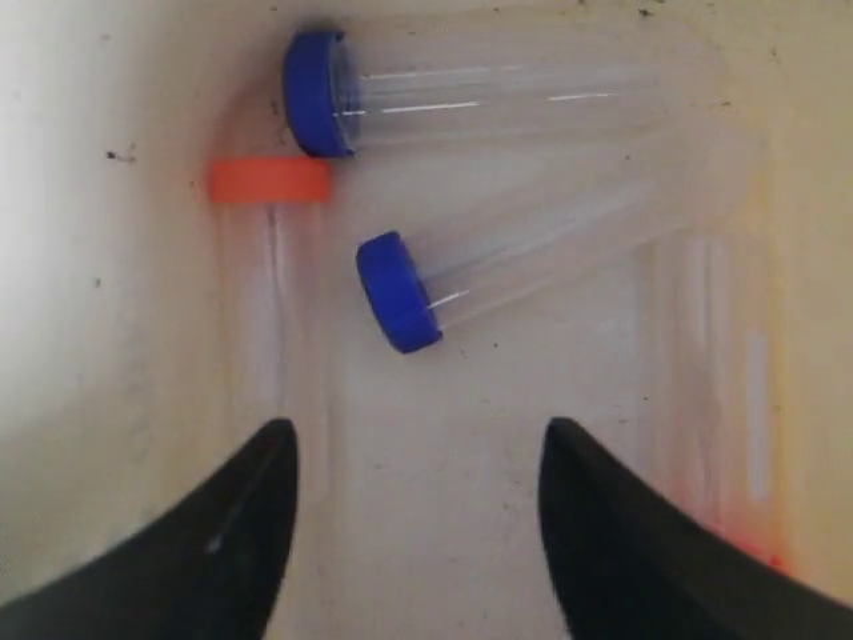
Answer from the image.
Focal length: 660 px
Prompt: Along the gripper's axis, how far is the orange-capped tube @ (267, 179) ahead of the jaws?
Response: 0.089 m from the fingertips.

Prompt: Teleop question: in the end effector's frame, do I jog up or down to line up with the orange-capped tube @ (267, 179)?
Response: Shift up.

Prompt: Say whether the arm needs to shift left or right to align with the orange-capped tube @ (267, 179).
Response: Left, as far as I can tell.

